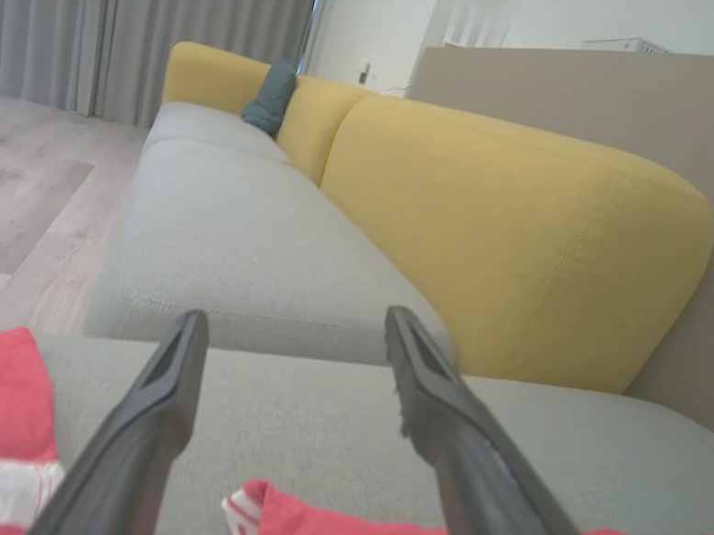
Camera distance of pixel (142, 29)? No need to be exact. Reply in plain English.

Depth: 3.05 m.

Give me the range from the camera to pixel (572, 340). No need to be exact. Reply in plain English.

It's about 0.74 m away.

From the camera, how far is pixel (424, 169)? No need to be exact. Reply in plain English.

Approximately 1.05 m.

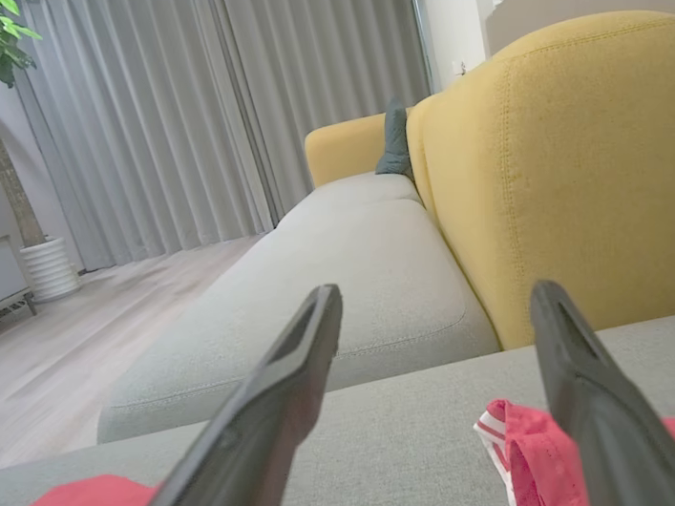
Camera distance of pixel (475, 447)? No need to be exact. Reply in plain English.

Depth: 0.31 m.

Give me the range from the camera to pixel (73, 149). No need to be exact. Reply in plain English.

It's about 3.91 m away.

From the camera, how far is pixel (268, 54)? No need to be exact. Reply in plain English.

Approximately 3.66 m.

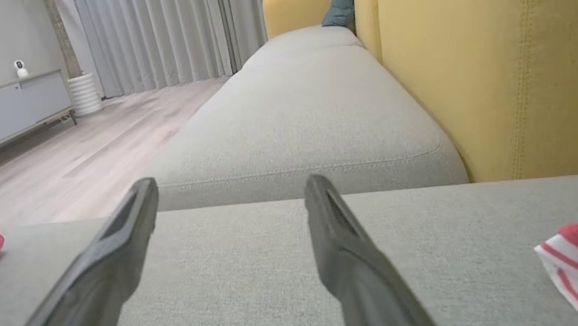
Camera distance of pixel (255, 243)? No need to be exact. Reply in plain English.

Depth: 0.33 m.

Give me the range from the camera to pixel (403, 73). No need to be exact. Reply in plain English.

It's about 1.04 m away.

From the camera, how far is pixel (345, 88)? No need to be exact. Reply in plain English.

Approximately 0.84 m.

